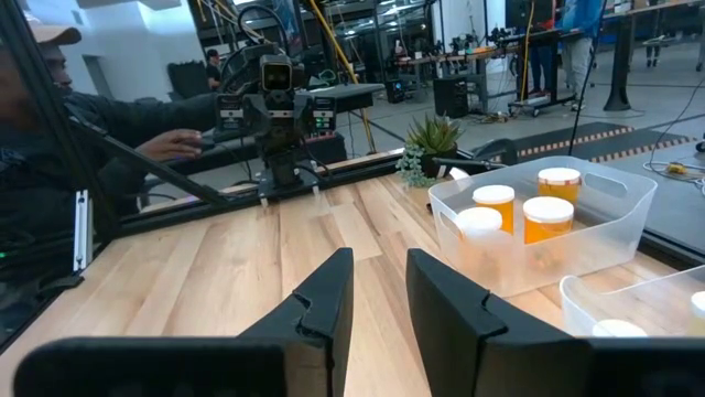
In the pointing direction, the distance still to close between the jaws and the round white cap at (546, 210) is 23.5 centimeters.
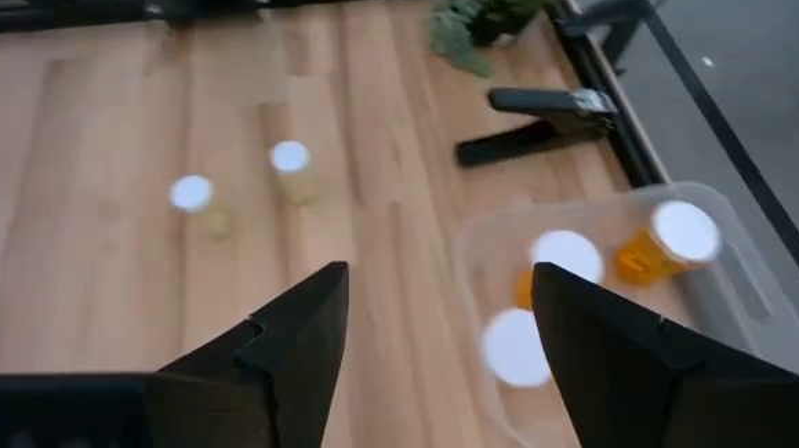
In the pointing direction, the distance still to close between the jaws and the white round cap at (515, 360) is 11.8 centimeters.
